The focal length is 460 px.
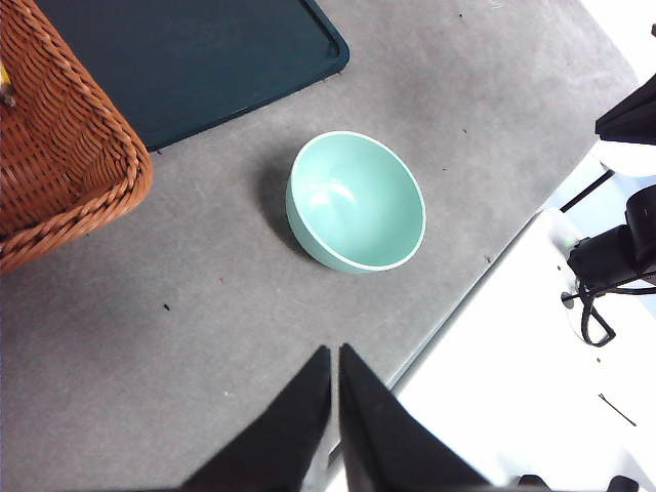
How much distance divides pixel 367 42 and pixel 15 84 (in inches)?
13.87

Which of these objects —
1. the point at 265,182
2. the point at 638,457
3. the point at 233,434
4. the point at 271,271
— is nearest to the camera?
the point at 233,434

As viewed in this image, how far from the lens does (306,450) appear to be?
0.08 meters

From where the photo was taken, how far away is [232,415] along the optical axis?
31.5cm

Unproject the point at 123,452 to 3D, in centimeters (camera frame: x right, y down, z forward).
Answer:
(-12.7, 12.3, 27.9)

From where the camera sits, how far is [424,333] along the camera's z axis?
0.41 metres

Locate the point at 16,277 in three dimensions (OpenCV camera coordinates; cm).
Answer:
(-19.5, 1.9, 28.6)

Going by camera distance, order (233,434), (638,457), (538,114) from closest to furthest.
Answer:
(233,434) → (638,457) → (538,114)

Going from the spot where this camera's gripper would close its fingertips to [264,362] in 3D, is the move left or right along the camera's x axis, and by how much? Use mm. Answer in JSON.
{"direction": "left", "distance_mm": 52}

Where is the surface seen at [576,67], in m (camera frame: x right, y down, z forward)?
(0.380, -0.284, 0.739)

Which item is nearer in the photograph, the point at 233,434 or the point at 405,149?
the point at 233,434

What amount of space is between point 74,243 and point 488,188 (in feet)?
1.36

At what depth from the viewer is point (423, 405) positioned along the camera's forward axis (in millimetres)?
385

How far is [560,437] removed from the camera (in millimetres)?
438

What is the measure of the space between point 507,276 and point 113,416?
383 mm

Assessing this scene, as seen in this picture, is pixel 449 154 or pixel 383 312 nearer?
pixel 383 312

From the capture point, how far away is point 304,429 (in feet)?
0.27

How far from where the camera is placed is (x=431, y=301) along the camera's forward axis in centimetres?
43.0

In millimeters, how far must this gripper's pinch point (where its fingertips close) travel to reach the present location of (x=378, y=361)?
269

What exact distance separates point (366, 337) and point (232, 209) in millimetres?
151

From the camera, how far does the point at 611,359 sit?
514 mm

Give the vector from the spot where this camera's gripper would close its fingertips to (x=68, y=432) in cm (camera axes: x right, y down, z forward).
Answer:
(-15.6, 7.8, 14.7)

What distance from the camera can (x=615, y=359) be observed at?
0.52 m

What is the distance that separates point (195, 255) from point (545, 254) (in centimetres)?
39.0

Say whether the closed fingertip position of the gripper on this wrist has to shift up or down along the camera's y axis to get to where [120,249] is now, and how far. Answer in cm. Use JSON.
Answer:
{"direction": "up", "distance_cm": 2.8}

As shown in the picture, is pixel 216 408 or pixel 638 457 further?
pixel 638 457

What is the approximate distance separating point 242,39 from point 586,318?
18.12 inches
